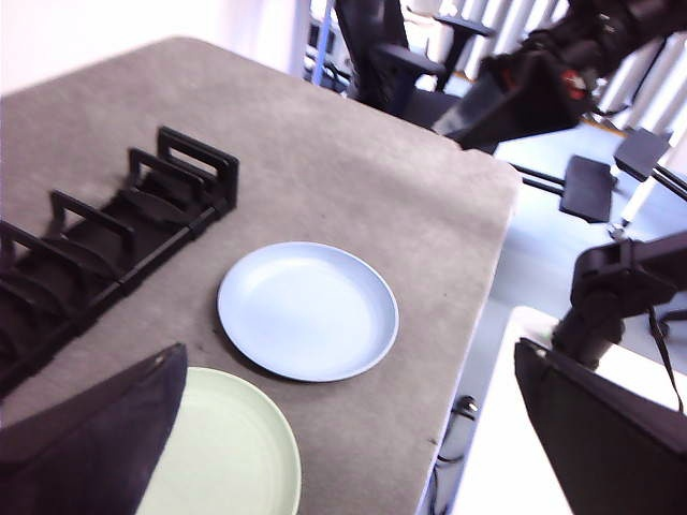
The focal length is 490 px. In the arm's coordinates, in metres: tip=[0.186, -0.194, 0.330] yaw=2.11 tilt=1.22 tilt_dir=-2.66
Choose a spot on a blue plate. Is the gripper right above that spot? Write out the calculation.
Blue plate: at (308, 310)
Spot straight below the gripper: below the image
Offset right in the image ≈ 0.000 m
Offset up in the image ≈ 0.300 m
Image right, in the arm's axes = (cos(yaw), sin(yaw)) = (cos(2.11), sin(2.11)) = (-0.513, 0.858)
Image up, in the arm's axes = (-sin(yaw), cos(yaw)) = (-0.858, -0.513)
Move = offset right * image right + offset up * image up = 0.000 * (-0.513, 0.858) + 0.300 * (-0.858, -0.513) = (-0.257, -0.154) m
New position = tip + move = (0.186, -0.194) + (-0.257, -0.154) = (-0.071, -0.348) m
Distance to move = sqrt((-0.257)^2 + (-0.154)^2) = 0.300 m
Lined up (within 0.02 m)? 0.300 >= 0.02, so no
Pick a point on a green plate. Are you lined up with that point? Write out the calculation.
Green plate: at (224, 457)
Spot straight below the gripper: below the image
Offset right in the image ≈ -0.059 m
Offset up in the image ≈ 0.121 m
Image right, in the arm's axes = (cos(yaw), sin(yaw)) = (cos(2.11), sin(2.11)) = (-0.513, 0.858)
Image up, in the arm's axes = (-sin(yaw), cos(yaw)) = (-0.858, -0.513)
Move = offset right * image right + offset up * image up = -0.059 * (-0.513, 0.858) + 0.121 * (-0.858, -0.513) = (-0.074, -0.113) m
New position = tip + move = (0.186, -0.194) + (-0.074, -0.113) = (0.112, -0.307) m
Distance to move = sqrt((-0.074)^2 + (-0.113)^2) = 0.135 m
Lined up (within 0.02 m)? 0.135 >= 0.02, so no
